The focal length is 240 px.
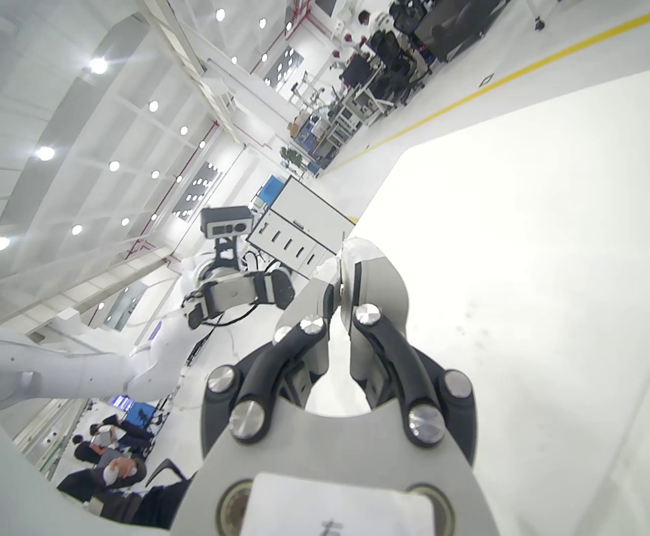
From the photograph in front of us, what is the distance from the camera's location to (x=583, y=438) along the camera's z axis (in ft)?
0.463

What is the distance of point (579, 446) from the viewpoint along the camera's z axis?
0.141 metres

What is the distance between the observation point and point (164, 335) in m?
0.481

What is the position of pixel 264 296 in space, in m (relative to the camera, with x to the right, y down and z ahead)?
(-0.104, 0.071, 0.399)

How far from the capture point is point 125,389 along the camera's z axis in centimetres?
47.2

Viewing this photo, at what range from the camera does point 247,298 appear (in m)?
0.395

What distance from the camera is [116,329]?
5969 mm

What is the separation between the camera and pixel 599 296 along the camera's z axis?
0.180 meters

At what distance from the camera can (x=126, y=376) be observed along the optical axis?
18.77 inches

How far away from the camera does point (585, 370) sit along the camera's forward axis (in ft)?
0.532
